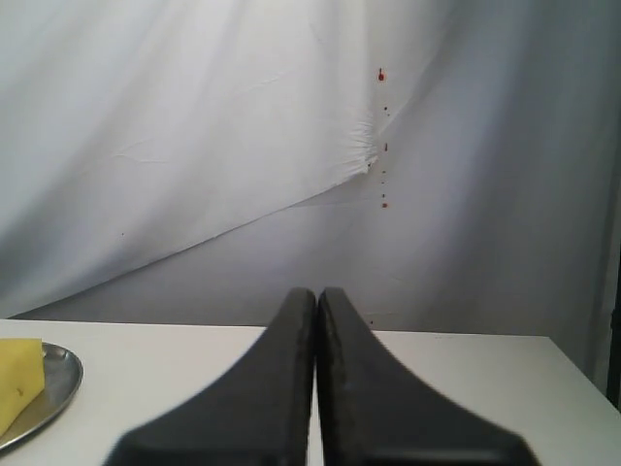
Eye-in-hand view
Input: Pixel (57, 36) and pixel (509, 201): distance? In cm, please. Roughly is fine. Spell it out.
Output: ninety-eight centimetres
Input: Given 200 centimetres, is pixel (17, 132) nearer the camera than that?
Output: yep
Input: I'm wondering how far pixel (368, 66) is from pixel (81, 234). In cm, please. Roughly is fine. Spell it out.
Output: seventy-two centimetres
Input: From this vantage point, how far off is pixel (207, 192)? In cm, please. Roughly is fine. Spell it out.
Output: one hundred two centimetres
Input: Not the pixel distance, the real one: how far is pixel (17, 132) from pixel (207, 192)? In cm, please. Roughly is fine. Spell it out.
Output: forty-one centimetres
Input: Give the depth of pixel (165, 296) relative to the camera. In cm, please. Roughly is fine. Spell it out.
Output: one hundred nine centimetres
